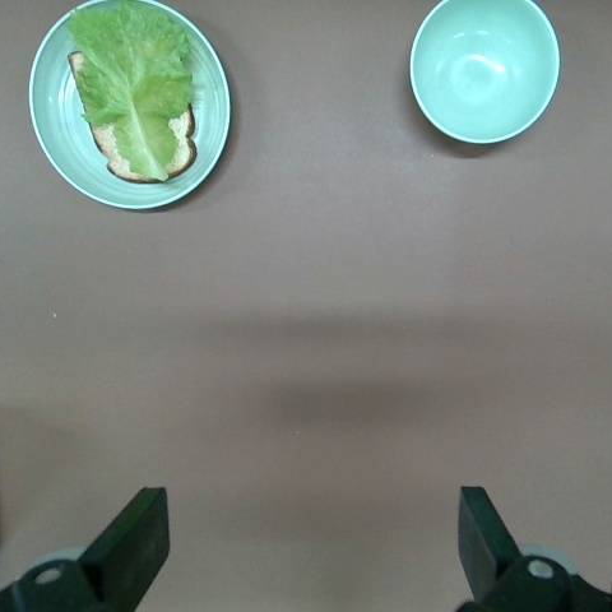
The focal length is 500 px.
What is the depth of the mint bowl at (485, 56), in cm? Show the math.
True size ≈ 13.4 cm
Edge pixels: (409, 72), (559, 72)
Apparent size = 559 − 409 = 150 px
Depth = focal length × true size ÷ apparent size = 500 × 13.4 ÷ 150 = 44.7 cm
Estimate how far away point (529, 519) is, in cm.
56.8
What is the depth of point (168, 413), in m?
0.556
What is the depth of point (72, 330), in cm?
54.2
